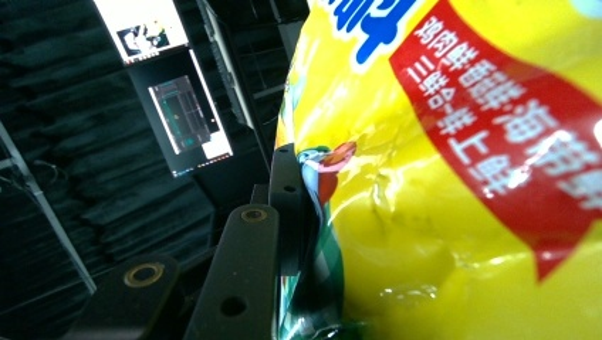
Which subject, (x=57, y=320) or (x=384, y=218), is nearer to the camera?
(x=384, y=218)

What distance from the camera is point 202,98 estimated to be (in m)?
1.67

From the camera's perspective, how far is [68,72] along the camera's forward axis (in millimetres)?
1984

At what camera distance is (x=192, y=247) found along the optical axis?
2288 mm

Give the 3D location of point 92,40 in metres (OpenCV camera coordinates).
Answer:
(-1.345, -0.843, 1.978)

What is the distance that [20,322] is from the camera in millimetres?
2124

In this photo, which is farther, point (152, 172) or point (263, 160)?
point (152, 172)

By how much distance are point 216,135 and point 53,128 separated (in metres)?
1.22

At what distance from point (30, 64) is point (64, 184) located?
31.09 inches

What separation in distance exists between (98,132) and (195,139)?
0.85 m

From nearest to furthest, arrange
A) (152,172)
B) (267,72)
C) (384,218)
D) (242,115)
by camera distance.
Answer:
(384,218) < (242,115) < (267,72) < (152,172)

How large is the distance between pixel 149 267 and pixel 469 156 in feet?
0.22

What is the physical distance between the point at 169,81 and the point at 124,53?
0.28m

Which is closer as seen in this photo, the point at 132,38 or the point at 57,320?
the point at 132,38

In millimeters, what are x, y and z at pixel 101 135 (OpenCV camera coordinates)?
(-1347, -237, 2069)

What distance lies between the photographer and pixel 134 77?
169.0 cm

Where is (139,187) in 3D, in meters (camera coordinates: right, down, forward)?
(-1.128, 0.122, 2.152)

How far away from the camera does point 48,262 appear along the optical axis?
2.10 metres

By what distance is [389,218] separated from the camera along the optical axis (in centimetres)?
6.1

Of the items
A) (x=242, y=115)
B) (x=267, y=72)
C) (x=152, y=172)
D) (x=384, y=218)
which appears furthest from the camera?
(x=152, y=172)

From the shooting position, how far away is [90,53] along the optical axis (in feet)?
6.52

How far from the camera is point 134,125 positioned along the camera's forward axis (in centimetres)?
209.5

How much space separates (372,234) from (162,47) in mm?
1940
